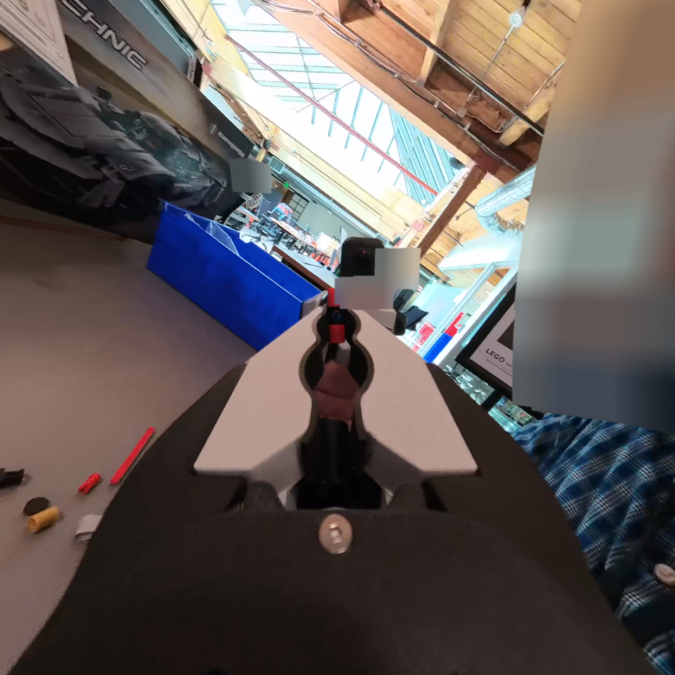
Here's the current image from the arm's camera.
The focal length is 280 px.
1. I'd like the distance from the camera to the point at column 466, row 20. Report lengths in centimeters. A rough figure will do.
278
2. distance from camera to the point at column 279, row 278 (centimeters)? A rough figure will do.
60
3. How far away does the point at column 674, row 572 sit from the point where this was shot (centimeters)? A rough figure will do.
18
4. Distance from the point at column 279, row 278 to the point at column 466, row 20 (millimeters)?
3952
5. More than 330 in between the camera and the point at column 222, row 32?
no
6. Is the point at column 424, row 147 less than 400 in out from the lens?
yes
